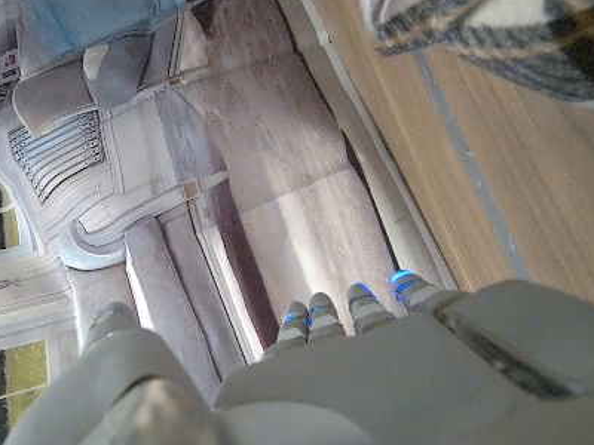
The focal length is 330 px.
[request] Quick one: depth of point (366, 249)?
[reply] 0.429 meters
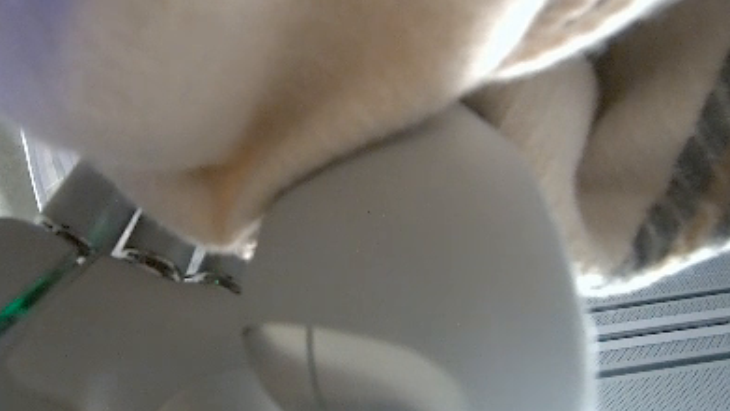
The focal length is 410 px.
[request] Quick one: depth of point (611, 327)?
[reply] 1.532 meters
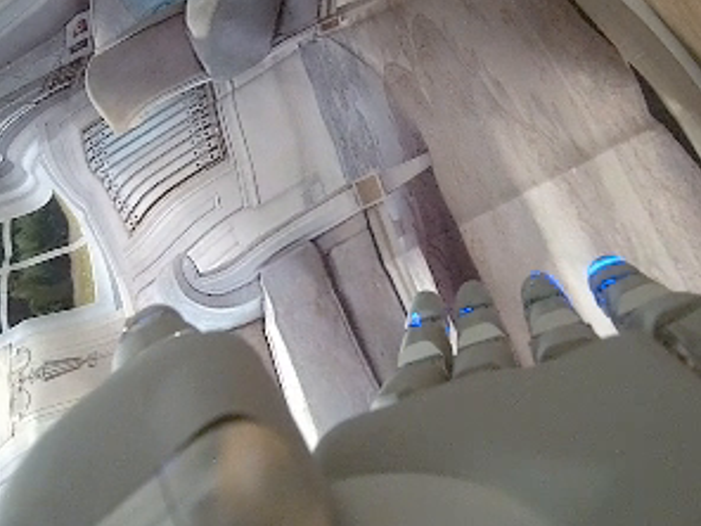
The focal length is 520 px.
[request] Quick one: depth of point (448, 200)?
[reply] 0.439 meters
